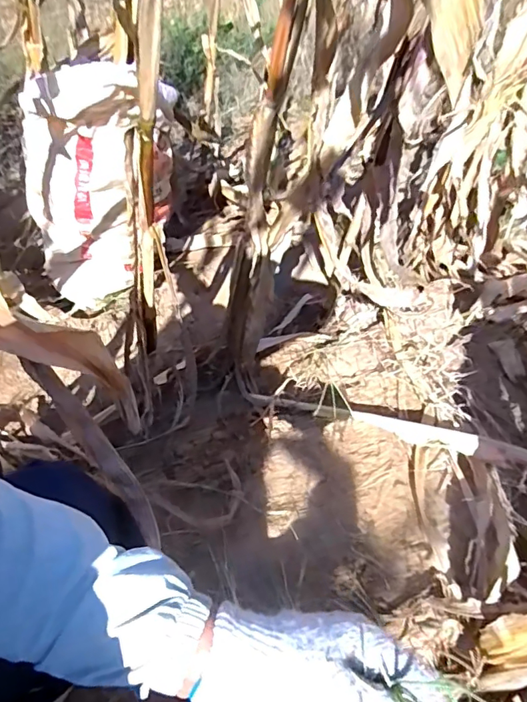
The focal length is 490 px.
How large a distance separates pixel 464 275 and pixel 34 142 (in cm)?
140.6

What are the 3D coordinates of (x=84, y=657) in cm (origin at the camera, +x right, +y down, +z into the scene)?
(-11.2, 19.0, 28.9)

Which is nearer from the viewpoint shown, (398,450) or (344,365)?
(398,450)

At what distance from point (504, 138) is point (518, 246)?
67.2cm

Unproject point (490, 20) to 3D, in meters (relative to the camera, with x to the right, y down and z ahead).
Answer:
(0.203, -0.302, 0.485)

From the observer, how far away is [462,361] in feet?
4.594

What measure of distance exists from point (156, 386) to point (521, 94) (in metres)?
1.229

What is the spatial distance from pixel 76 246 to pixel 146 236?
59.9cm

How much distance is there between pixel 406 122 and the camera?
1.022 meters

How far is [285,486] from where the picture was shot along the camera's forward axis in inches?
39.29

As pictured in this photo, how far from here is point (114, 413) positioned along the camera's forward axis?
1096 mm

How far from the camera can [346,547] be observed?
90.0cm

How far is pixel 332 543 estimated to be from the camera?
35.71 inches

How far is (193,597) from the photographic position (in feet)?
1.012

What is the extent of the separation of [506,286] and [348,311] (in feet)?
1.374

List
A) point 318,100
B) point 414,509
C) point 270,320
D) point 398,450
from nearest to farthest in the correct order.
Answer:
point 318,100, point 414,509, point 398,450, point 270,320

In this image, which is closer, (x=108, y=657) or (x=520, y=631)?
(x=108, y=657)

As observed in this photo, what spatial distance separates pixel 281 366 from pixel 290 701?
1.111 m

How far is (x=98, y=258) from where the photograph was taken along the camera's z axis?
1.288 m

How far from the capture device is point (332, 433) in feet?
3.748

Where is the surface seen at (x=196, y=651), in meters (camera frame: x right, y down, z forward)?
(-0.041, 0.180, 0.288)

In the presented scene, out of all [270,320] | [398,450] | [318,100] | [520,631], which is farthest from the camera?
[270,320]

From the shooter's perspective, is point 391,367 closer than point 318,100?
No
